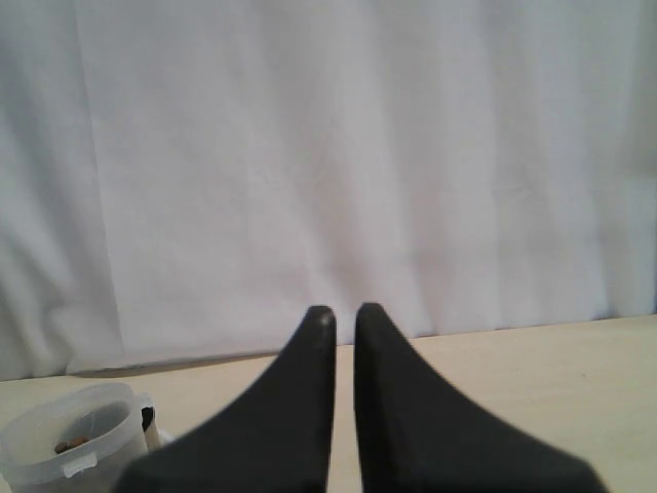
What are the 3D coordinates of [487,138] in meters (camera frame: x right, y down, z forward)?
(0.202, -0.111, 0.644)

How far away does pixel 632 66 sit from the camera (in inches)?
24.32

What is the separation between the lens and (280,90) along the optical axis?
25.03 inches

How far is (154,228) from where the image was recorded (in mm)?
688

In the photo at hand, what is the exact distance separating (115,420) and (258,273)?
362 millimetres

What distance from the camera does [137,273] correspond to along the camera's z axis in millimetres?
703

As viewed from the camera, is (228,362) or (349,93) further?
(228,362)

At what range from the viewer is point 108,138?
65.9 centimetres

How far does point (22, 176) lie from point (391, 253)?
504mm

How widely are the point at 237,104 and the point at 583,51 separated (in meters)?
0.43

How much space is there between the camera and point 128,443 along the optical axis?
0.30m

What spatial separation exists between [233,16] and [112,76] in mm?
170

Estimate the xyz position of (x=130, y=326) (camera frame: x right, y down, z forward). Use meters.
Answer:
(-0.279, 0.142, 0.722)

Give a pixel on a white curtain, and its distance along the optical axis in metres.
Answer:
(308, 154), 0.656 metres

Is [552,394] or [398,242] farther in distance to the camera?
[398,242]

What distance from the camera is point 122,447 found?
30.0 centimetres

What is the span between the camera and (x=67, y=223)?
2.274ft
